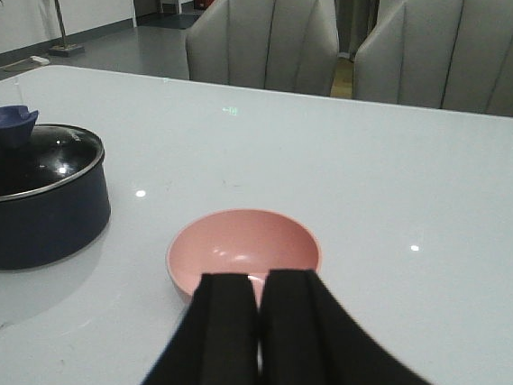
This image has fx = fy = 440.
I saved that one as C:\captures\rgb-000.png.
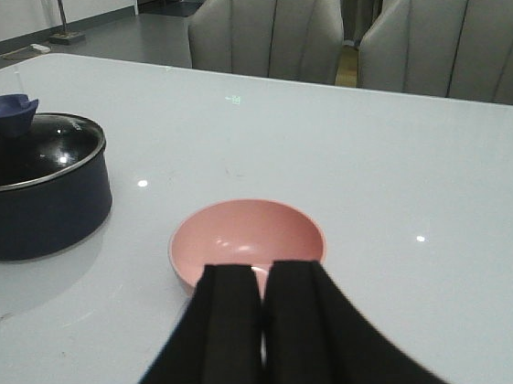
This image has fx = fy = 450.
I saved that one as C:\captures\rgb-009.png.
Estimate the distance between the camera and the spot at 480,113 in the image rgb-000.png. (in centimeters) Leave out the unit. 115.8
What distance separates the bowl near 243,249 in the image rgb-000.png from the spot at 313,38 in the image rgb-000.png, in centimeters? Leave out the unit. 96.0
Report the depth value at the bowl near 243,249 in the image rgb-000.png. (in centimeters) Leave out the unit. 44.2
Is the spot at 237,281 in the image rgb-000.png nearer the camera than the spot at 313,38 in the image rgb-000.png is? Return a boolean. True
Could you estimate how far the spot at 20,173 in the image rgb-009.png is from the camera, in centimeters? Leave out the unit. 42.3
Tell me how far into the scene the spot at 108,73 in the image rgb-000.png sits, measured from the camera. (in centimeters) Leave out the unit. 103.5
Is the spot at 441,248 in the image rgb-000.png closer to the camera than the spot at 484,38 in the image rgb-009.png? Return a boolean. True
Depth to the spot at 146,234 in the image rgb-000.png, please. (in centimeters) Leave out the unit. 50.0
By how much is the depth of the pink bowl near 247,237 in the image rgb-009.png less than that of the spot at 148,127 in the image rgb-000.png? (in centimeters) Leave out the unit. 32.3
